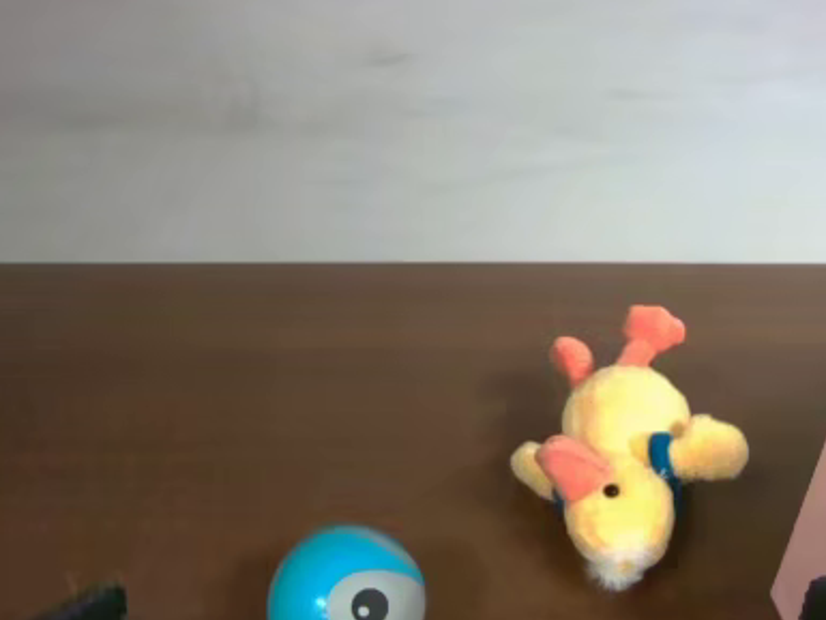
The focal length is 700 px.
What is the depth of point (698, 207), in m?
0.61
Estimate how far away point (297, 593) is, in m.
0.24
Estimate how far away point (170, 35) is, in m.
0.52
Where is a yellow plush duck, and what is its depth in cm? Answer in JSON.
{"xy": [636, 447], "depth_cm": 32.7}
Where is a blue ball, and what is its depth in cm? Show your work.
Location: (346, 597)
Edge pixels: (269, 606), (423, 606)
Size in the image = 423 - 269 = 154 px
Physical size ≈ 5.5 cm
Distance = focal length × physical size / size in the image = 700 × 5.5 / 154 = 25.0 cm
